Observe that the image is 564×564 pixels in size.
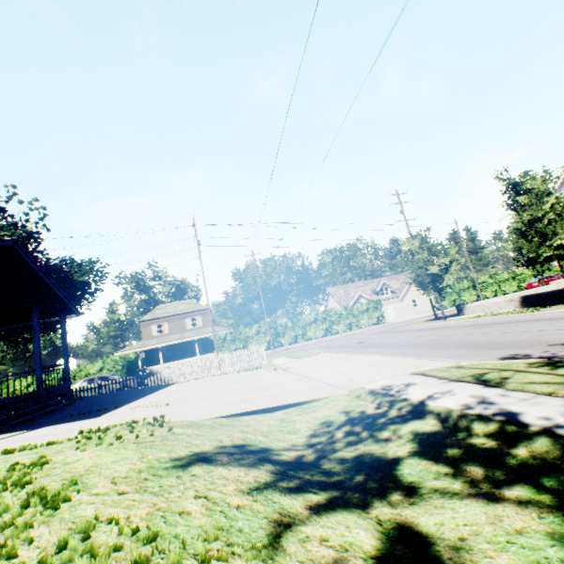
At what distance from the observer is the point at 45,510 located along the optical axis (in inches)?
97.0

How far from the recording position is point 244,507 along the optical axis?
2.69m

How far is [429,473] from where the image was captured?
11.0ft

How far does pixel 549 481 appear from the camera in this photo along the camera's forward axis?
2.81 m

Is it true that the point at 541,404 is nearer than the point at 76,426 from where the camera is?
Yes

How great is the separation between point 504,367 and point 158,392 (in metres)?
12.0

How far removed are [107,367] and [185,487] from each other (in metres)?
34.3

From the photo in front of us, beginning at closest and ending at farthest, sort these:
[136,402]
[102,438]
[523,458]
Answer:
1. [523,458]
2. [102,438]
3. [136,402]

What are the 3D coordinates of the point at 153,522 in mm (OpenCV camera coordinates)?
(-1035, 1929, 2425)

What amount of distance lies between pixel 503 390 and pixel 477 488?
2.90 metres

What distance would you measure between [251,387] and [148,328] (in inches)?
1562

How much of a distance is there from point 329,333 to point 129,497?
36.5m

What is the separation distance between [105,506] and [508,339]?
11.6 m

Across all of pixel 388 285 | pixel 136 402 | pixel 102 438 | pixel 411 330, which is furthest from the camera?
pixel 388 285

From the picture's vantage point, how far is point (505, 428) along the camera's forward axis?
379cm

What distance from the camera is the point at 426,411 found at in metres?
5.02

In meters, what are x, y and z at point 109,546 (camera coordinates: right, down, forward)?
(-1.17, 1.81, 2.06)

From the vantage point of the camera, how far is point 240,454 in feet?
12.8

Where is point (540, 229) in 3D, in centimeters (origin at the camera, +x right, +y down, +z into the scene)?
(1239, -248, 1459)

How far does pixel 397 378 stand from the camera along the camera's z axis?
7552mm

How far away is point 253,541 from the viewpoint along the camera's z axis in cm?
227

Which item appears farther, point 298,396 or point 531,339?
point 531,339
